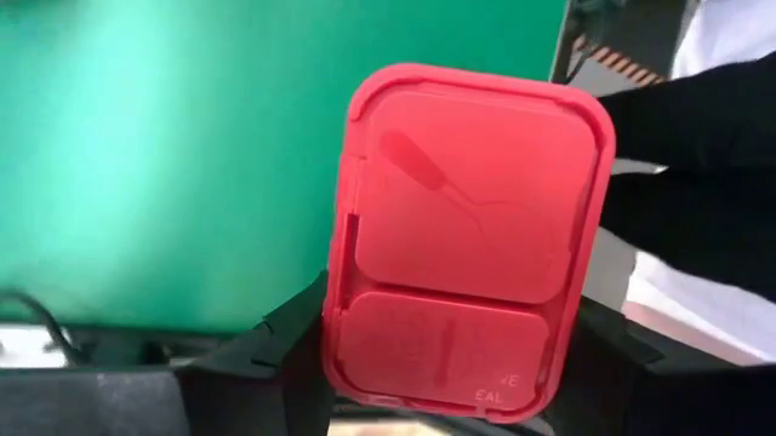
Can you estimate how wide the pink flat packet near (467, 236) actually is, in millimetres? 48 mm
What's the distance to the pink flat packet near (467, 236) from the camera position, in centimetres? 7 cm
